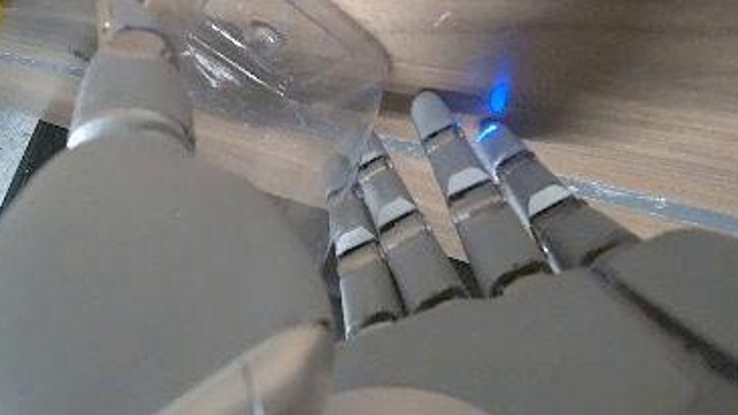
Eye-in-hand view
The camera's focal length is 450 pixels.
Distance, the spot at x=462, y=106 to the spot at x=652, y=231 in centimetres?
Approx. 12 cm
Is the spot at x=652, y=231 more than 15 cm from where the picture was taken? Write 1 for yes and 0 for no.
1
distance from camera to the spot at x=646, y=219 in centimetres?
Approx. 21 cm
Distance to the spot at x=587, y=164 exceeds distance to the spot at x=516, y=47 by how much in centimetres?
Approx. 5 cm
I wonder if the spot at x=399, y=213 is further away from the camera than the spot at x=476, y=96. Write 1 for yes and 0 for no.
0
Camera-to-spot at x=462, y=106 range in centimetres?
Approx. 17 cm
